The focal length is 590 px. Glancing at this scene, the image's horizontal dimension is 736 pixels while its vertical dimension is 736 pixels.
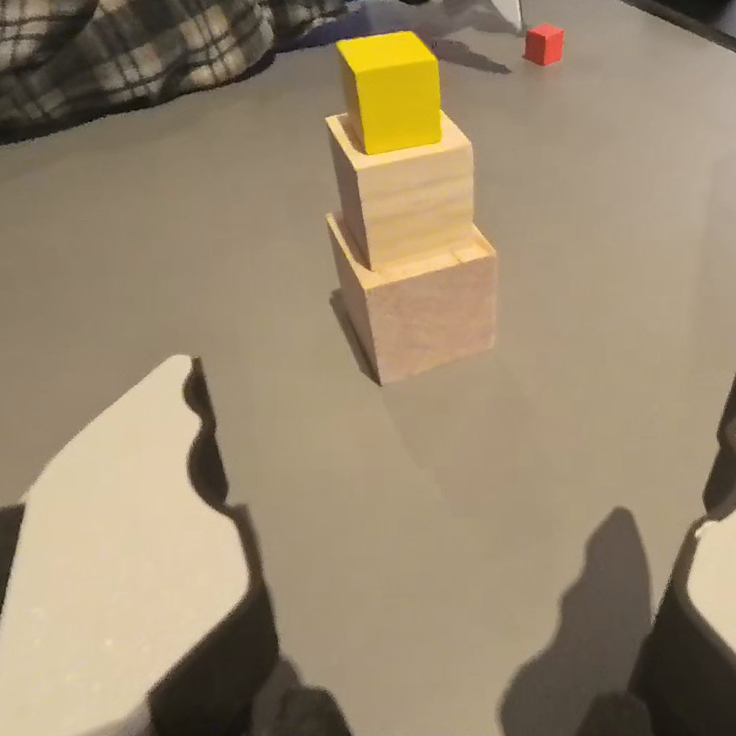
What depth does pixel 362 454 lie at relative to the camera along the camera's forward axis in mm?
221

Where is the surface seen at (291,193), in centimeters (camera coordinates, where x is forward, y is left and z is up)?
(35.4, 3.9, 9.9)

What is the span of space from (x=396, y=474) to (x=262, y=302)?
0.117 meters

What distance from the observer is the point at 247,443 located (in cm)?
23.2

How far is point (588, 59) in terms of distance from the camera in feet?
1.466

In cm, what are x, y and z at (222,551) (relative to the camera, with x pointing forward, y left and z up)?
(7.9, 1.8, -2.3)

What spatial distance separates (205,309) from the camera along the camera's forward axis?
29.0 cm

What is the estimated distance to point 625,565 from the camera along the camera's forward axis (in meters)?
0.175

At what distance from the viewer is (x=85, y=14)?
406 millimetres

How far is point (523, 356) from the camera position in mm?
243

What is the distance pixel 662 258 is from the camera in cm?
27.5

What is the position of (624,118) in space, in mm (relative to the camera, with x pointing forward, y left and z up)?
(375, -172, 166)

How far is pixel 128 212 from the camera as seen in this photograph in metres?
0.356
